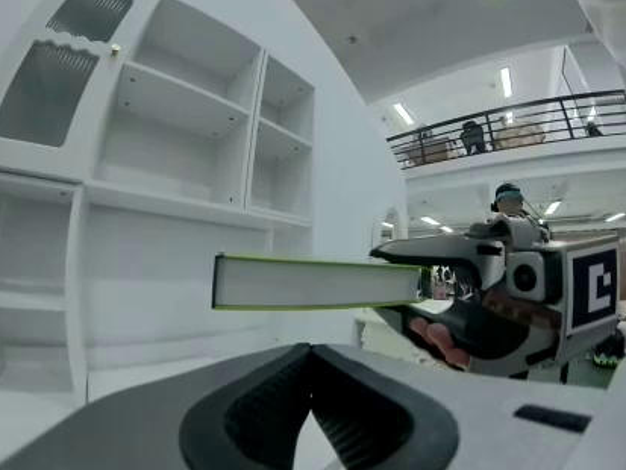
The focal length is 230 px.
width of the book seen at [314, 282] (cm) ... 2.9
